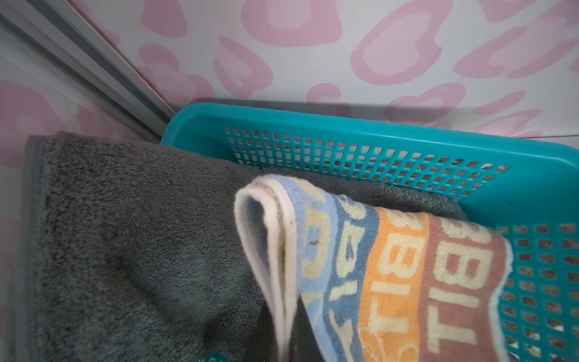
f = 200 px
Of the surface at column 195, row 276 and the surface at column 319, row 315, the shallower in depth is the surface at column 319, row 315.
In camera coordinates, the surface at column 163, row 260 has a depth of 156 mm.
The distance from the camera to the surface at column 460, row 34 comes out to 147 mm.
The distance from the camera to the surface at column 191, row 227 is 167 mm.
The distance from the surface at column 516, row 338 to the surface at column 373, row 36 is 245 mm.
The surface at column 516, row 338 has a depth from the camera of 159 mm.
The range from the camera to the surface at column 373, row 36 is 150 mm.
